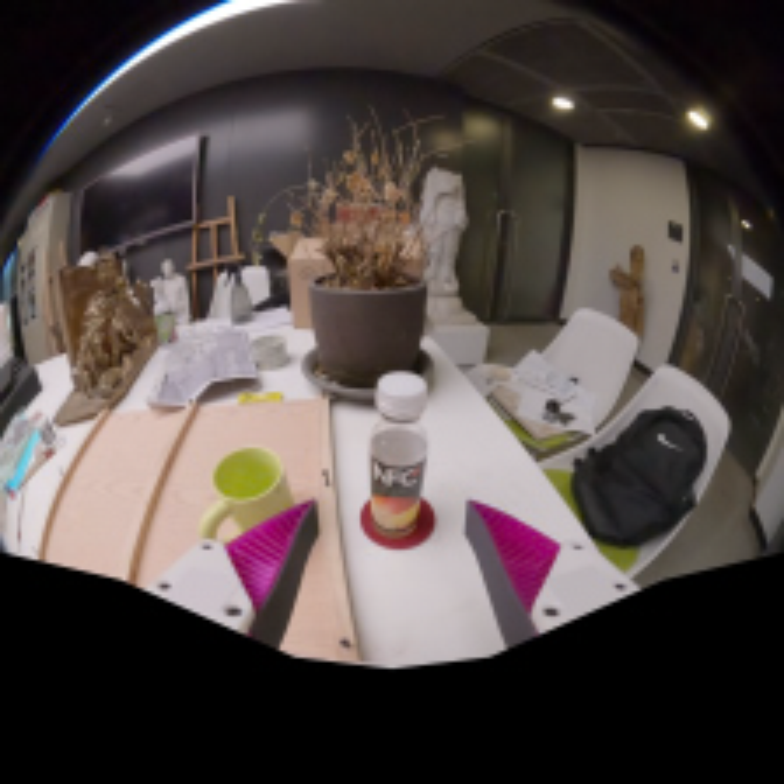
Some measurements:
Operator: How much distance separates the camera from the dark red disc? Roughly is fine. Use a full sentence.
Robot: The distance from the camera to the dark red disc is 0.35 metres.
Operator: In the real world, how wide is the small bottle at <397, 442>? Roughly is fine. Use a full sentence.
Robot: A grasp on the small bottle at <397, 442> requires a jaw opening of about 0.05 metres.
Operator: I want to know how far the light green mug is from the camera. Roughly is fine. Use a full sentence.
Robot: The camera is separated from the light green mug by 0.32 metres.
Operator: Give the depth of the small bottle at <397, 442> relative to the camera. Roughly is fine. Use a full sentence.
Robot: Relative to the camera, the small bottle at <397, 442> sits at a depth of 0.26 metres.
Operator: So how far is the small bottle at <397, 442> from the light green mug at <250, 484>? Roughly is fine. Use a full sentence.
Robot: A straight line from the small bottle at <397, 442> to the light green mug at <250, 484> would be 0.19 metres long.
